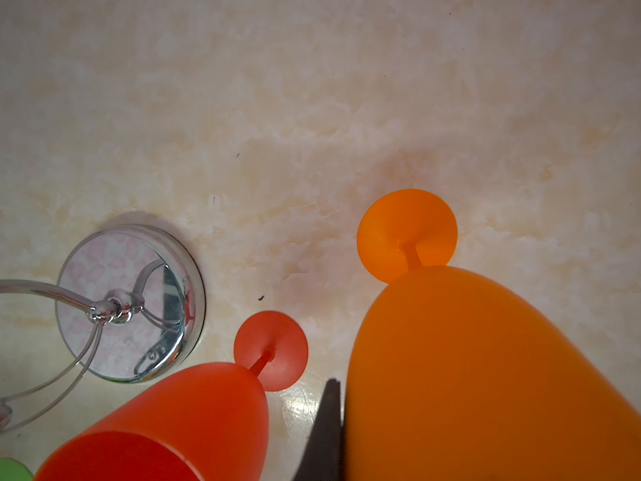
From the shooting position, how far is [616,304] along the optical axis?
8.57 inches

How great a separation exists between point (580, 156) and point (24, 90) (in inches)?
21.65

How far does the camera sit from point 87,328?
0.919 ft

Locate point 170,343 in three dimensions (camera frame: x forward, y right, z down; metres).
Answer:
(0.269, -0.142, 0.093)

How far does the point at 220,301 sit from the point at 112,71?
24.4cm

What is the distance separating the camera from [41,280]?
31.1 cm

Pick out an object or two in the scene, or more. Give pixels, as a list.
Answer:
- orange wine glass (500, 375)

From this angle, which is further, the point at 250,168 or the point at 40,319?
the point at 40,319

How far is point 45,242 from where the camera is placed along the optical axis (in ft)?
1.014

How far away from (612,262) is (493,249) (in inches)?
4.04

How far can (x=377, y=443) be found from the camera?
57 mm

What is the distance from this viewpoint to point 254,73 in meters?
0.267

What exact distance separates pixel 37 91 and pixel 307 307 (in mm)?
351

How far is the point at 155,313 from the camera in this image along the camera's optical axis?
0.269 metres

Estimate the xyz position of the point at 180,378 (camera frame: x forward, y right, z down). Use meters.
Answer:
(0.142, -0.070, 0.065)

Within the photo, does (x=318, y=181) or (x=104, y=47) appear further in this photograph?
(x=104, y=47)

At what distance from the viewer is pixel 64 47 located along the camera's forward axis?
300mm

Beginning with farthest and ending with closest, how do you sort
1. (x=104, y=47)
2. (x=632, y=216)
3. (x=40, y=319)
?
(x=40, y=319) > (x=104, y=47) > (x=632, y=216)
